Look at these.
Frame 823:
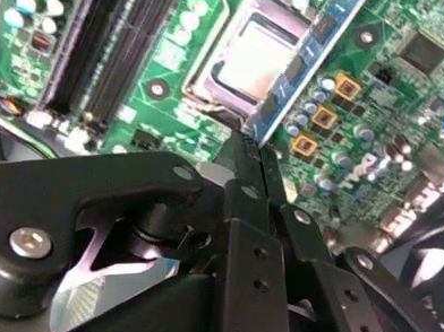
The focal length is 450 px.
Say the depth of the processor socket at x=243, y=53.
The image puts the processor socket at x=243, y=53 at a depth of 21.9cm.

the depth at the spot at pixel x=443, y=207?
Along the camera's viewing axis, the spot at pixel x=443, y=207 is 20.8cm out.

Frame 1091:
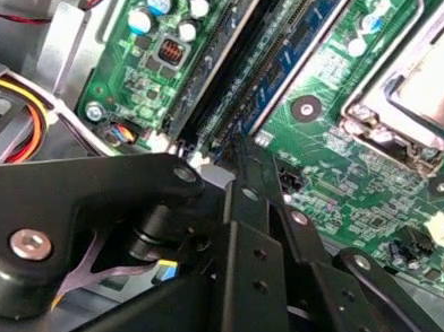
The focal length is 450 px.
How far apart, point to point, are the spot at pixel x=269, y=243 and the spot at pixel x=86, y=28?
The vector from the spot at pixel x=269, y=243 to the spot at pixel x=86, y=28 has a length of 11.9cm.

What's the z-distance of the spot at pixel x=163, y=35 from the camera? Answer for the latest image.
The spot at pixel x=163, y=35 has a depth from the camera of 16.0cm.

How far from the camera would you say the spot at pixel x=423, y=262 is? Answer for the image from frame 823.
The depth of the spot at pixel x=423, y=262 is 21.6cm.

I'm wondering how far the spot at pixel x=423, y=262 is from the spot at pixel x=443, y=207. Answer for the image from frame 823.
Measured in 3D, the distance from the spot at pixel x=443, y=207 to the spot at pixel x=423, y=262 is 2.9cm.

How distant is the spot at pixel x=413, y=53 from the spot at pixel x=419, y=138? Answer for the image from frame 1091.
The spot at pixel x=419, y=138 and the spot at pixel x=413, y=53 are 3.7cm apart.

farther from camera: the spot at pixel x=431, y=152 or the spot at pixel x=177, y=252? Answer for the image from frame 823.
Comparing the spot at pixel x=177, y=252 and the spot at pixel x=431, y=152, the more distant object is the spot at pixel x=431, y=152.

